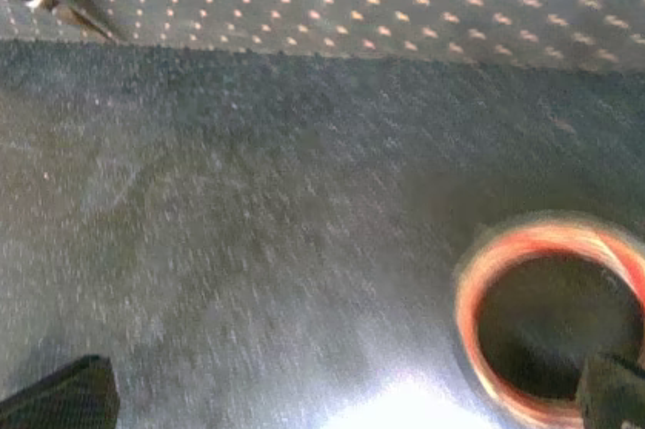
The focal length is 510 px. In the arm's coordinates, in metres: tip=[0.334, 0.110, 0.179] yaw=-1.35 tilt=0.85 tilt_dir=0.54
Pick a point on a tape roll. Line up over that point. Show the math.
Tape roll: at (567, 325)
Spot straight below the gripper: (463, 367)
Offset right in the image ≈ 0.051 m
Offset up in the image ≈ 0.020 m
Image right, in the arm's axes = (cos(yaw), sin(yaw)) = (cos(-1.35), sin(-1.35)) = (0.219, -0.976)
Image up, in the arm's axes = (-sin(yaw), cos(yaw)) = (0.976, 0.219)
Move = offset right * image right + offset up * image up = 0.051 * (0.219, -0.976) + 0.020 * (0.976, 0.219) = (0.031, -0.045) m
Goal = tip + move = (0.334, 0.110) + (0.031, -0.045) = (0.365, 0.065) m
Distance to move = sqrt(0.031^2 + (-0.045)^2) = 0.055 m
Lined up before moving (within 0.02 m)? 0.055 >= 0.02, so no
